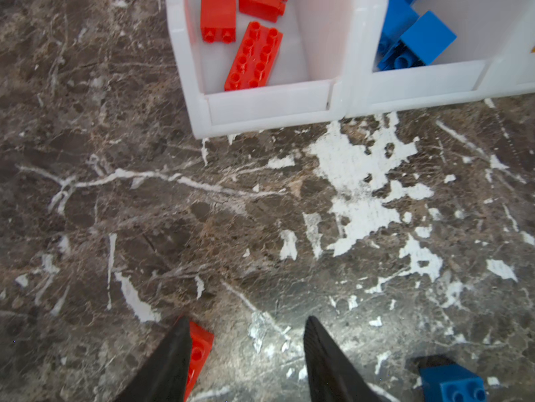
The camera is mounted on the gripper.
To grab the blue brick at 449,384 from the side while staying clear of the red oblong lego at 251,70, approach from its right or left side, camera's view?
Right.
If the blue brick at 449,384 tows the red oblong lego at 251,70 behind it, which way is the pair heading in the image, right or left?
Right.
For a loop over y counting down from height-1 in top-left-origin pixel coordinates, which is reached first, the red oblong lego at 251,70 or the blue brick at 449,384?
The blue brick.
